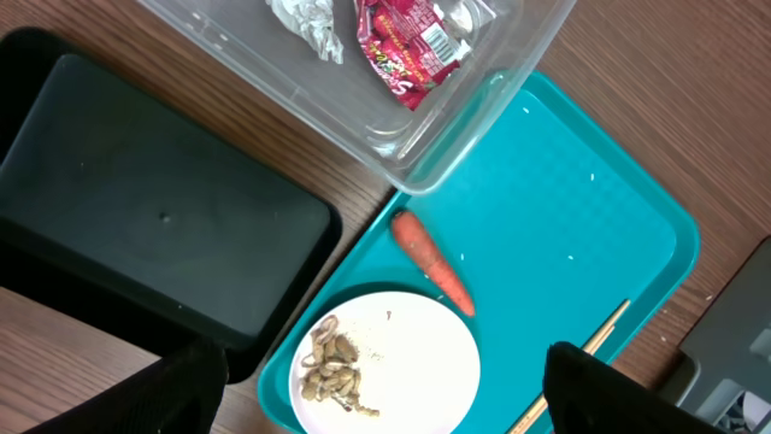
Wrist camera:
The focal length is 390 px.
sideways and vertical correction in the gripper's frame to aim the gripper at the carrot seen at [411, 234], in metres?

0.02 to the right, 0.09 down

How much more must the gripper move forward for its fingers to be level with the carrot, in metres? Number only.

0.23

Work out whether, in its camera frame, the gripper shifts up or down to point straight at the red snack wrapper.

up

